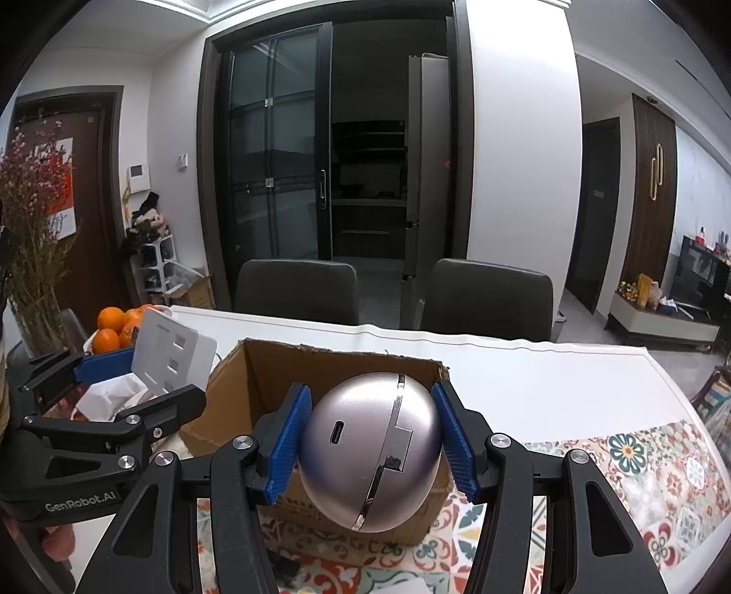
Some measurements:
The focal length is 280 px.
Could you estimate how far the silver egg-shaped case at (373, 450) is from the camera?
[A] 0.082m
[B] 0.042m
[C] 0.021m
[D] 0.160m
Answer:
A
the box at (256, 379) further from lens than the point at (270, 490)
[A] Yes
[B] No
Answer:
A
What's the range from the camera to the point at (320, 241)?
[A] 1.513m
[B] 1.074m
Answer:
A
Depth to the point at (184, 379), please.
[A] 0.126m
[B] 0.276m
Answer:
A
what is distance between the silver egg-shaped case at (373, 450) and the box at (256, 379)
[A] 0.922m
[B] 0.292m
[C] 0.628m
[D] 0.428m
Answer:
B
